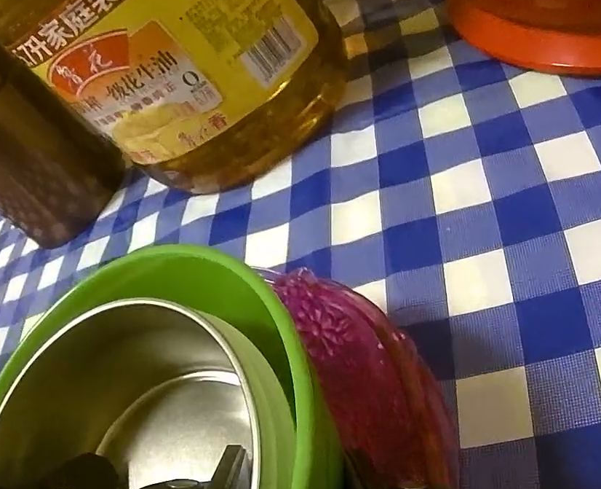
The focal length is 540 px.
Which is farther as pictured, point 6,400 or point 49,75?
point 49,75

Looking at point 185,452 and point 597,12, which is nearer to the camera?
point 185,452

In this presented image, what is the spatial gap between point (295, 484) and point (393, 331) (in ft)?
0.261

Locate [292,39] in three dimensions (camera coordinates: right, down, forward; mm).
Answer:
(-4, -118, 298)

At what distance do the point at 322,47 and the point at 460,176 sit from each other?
0.125 metres

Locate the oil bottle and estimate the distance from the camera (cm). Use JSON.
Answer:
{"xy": [150, 17], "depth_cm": 25.1}

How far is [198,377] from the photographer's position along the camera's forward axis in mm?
169

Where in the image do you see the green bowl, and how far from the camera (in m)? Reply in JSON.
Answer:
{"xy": [165, 264], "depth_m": 0.162}

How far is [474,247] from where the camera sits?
22.9cm

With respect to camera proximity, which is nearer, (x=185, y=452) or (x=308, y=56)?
(x=185, y=452)

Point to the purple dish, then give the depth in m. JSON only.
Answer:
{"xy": [354, 352], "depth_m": 0.166}

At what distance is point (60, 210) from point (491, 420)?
14.89 inches

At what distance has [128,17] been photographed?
9.76 inches

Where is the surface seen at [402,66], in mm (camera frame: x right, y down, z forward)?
(65, -116, 335)

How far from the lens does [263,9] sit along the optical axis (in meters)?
0.279

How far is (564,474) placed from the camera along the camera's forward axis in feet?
0.506

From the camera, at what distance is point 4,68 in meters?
0.361

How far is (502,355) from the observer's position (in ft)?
0.632

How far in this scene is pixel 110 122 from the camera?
30.8 centimetres

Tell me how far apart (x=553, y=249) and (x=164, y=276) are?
15.2cm
